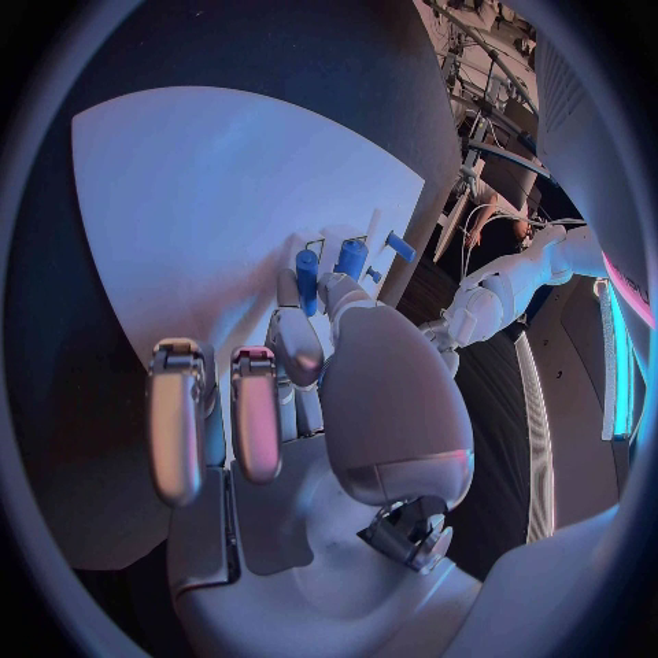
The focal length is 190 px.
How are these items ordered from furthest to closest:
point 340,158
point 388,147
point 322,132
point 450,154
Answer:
point 450,154, point 388,147, point 340,158, point 322,132

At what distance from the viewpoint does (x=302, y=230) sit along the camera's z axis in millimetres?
127

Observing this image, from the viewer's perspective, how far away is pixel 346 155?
11.6 cm

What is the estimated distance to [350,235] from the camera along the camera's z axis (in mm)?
149

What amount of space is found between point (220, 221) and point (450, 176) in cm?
59.6

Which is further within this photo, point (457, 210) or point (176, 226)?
point (457, 210)

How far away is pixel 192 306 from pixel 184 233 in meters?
0.035

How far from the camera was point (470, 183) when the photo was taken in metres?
0.898

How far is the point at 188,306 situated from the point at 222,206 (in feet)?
0.157

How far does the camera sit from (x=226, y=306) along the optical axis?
11.0 cm

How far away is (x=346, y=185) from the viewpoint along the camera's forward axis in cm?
13.4

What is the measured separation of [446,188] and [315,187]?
0.541 metres

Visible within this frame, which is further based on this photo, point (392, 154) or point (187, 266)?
point (392, 154)

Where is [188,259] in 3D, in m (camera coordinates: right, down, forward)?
(-0.068, -0.028, 0.076)

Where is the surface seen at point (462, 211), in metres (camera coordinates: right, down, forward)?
(1.199, -0.807, 1.209)

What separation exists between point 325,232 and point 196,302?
102 mm

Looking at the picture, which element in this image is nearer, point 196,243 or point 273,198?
point 196,243

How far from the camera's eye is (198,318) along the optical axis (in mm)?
96

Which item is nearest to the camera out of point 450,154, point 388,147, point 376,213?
point 388,147

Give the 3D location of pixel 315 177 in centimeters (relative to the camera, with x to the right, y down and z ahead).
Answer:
(-0.6, -8.2, 10.9)

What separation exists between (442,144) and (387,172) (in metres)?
0.215

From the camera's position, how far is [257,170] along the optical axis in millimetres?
79

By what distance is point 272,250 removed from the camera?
11.6 cm
